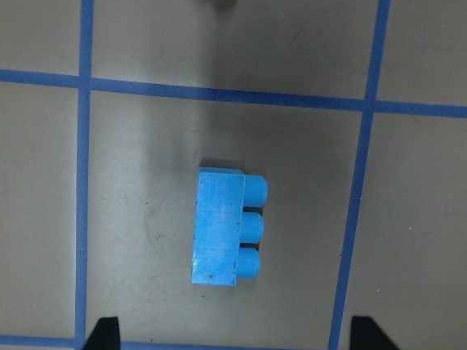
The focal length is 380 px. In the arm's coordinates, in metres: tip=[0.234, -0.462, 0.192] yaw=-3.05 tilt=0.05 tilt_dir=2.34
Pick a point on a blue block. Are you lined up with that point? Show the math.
Blue block: pixel (226, 236)
Spot straight below the gripper: (218, 229)
Offset right in the image ≈ 0.007 m
Offset up in the image ≈ -0.006 m
Image right, in the arm's axes = (cos(yaw), sin(yaw)) = (cos(-3.05), sin(-3.05)) = (-0.996, -0.091)
Image up, in the arm's axes = (-sin(yaw), cos(yaw)) = (0.091, -0.996)
Move = offset right × image right + offset up × image up = 0.007 × (-0.996, -0.091) + (-0.006) × (0.091, -0.996) = (-0.008, 0.005) m
Goal = tip + move = (0.234, -0.462) + (-0.008, 0.005) = (0.226, -0.457) m
Distance to move = √((-0.008)² + 0.005²) = 0.009 m
Lined up (within 0.02 m)? 0.009 < 0.02, so yes
